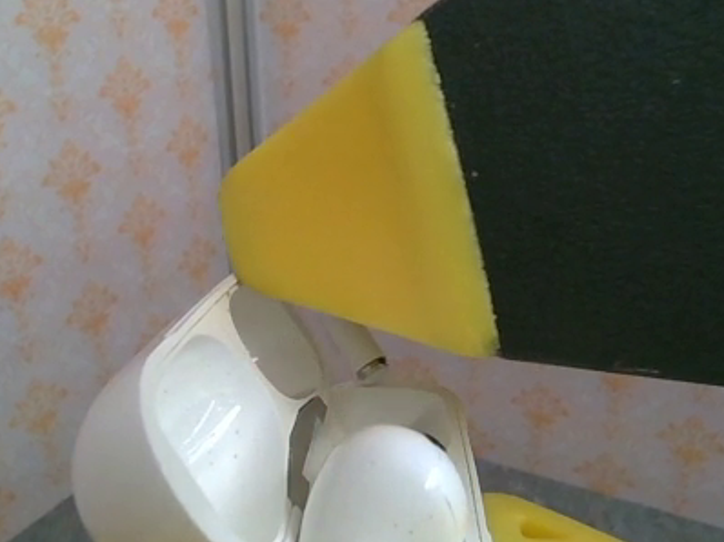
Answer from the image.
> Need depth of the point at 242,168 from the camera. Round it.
It's roughly 9 cm from the lens.
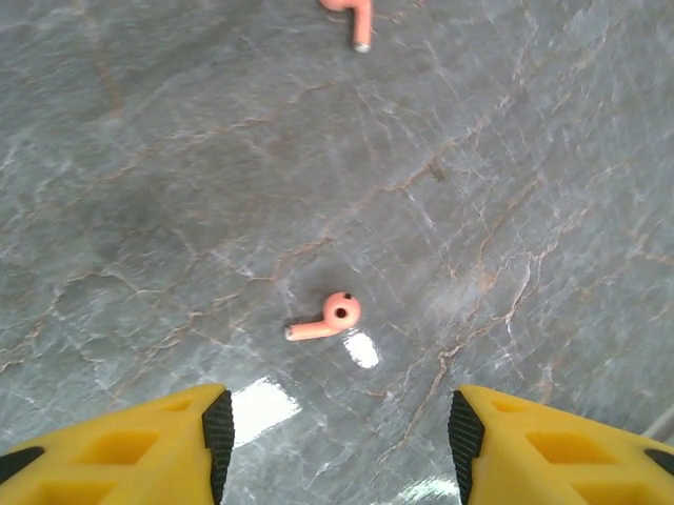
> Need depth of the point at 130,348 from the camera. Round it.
It's roughly 15 cm from the lens.
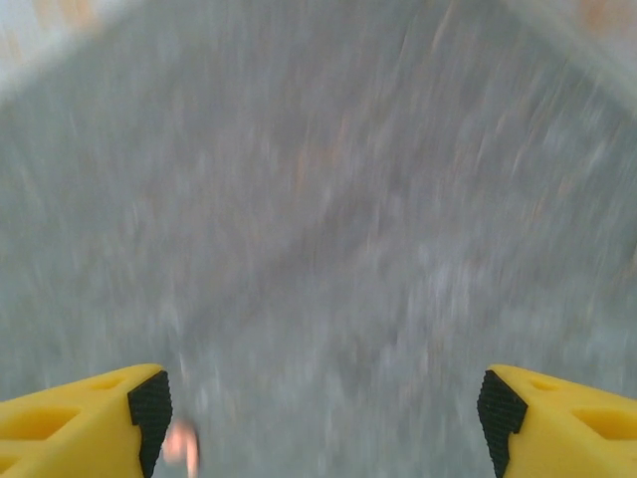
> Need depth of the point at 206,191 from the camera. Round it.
It's roughly 31 cm from the lens.
